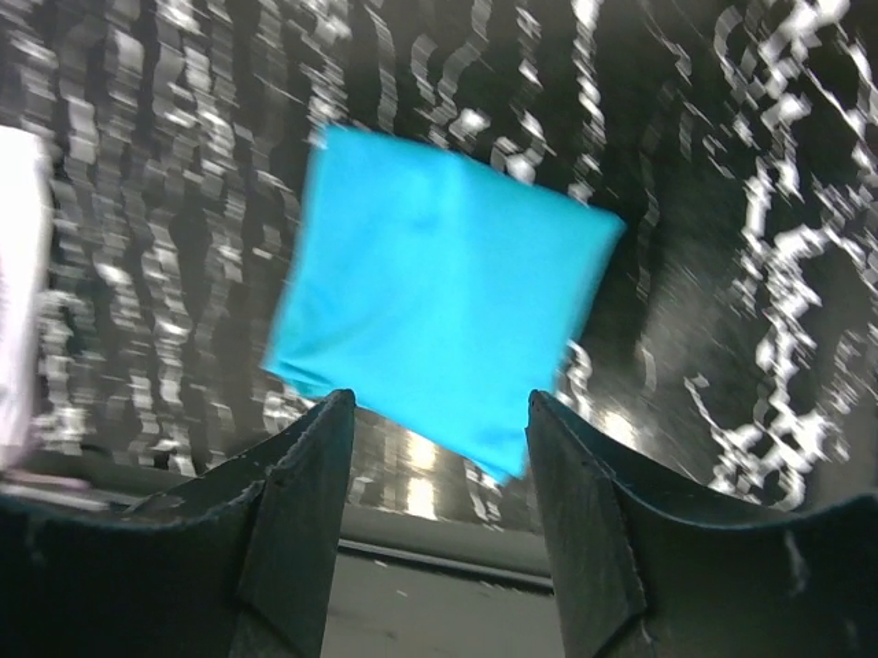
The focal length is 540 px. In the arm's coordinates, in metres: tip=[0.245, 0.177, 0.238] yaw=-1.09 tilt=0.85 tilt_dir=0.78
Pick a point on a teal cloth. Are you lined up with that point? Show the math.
Teal cloth: at (443, 281)
Where the gripper would land if it went straight down: (539, 346)
Gap right in the image ≈ -0.062 m
Gap up in the image ≈ 0.039 m
Image right, in the arm's axes = (cos(yaw), sin(yaw)) = (cos(-1.09), sin(-1.09)) = (0.462, -0.887)
Image up, in the arm's axes = (-sin(yaw), cos(yaw)) = (0.887, 0.462)
Move = gap right * image right + gap up * image up = -0.062 * (0.462, -0.887) + 0.039 * (0.887, 0.462) = (0.006, 0.073) m
New position = tip + move = (0.245, 0.177) + (0.006, 0.073) = (0.251, 0.250) m
Length of the move = sqrt(0.006^2 + 0.073^2) = 0.073 m
Lined up (within 0.02 m)? 0.073 >= 0.02, so no
